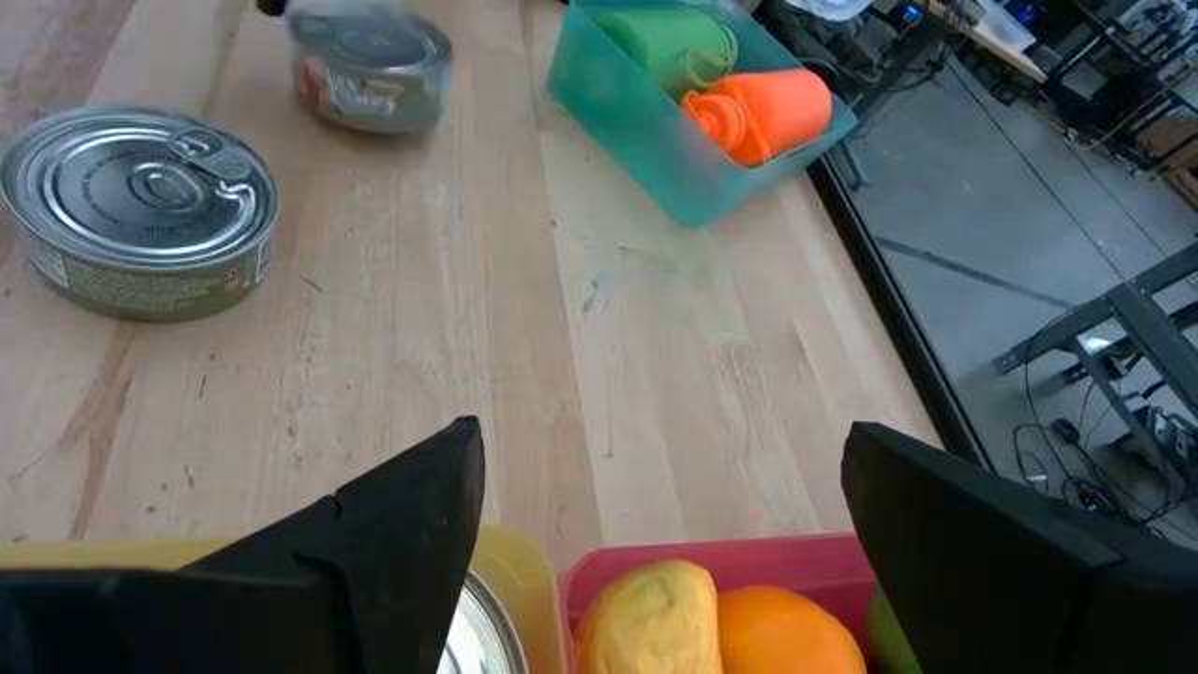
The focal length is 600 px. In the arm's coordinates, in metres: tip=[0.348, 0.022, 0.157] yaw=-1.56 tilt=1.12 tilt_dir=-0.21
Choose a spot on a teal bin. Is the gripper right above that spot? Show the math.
Teal bin: at (629, 115)
Going straight down, the gripper lands at: (502, 597)
Gap right in the picture ≈ 0.060 m
Gap up in the picture ≈ 0.344 m
Picture right, in the arm's axes = (cos(yaw), sin(yaw)) = (cos(-1.56), sin(-1.56)) = (0.011, -1.000)
Picture up, in the arm's axes = (-sin(yaw), cos(yaw)) = (1.000, 0.011)
Move = gap right · picture right + gap up · picture up = 0.060 · (0.011, -1.000) + 0.344 · (1.000, 0.011) = (0.345, -0.056) m
Goal = tip + move = (0.348, 0.022) + (0.345, -0.056) = (0.693, -0.034) m
Length of the move = √(0.345² + (-0.056)²) = 0.350 m
Lined up (within 0.02 m)? 0.350 ≥ 0.02, so no
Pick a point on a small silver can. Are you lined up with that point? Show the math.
Small silver can: at (480, 616)
Going straight down, the gripper lands at: (502, 597)
Gap right in the picture ≈ -0.011 m
Gap up in the picture ≈ -0.011 m
Picture right, in the arm's axes = (cos(yaw), sin(yaw)) = (cos(-1.56), sin(-1.56)) = (0.011, -1.000)
Picture up, in the arm's axes = (-sin(yaw), cos(yaw)) = (1.000, 0.011)
Move = gap right · picture right + gap up · picture up = -0.011 · (0.011, -1.000) + (-0.011) · (1.000, 0.011) = (-0.011, 0.011) m
Goal = tip + move = (0.348, 0.022) + (-0.011, 0.011) = (0.337, 0.033) m
Length of the move = √((-0.011)² + 0.011²) = 0.016 m
Lined up (within 0.02 m)? 0.016 < 0.02, so yes
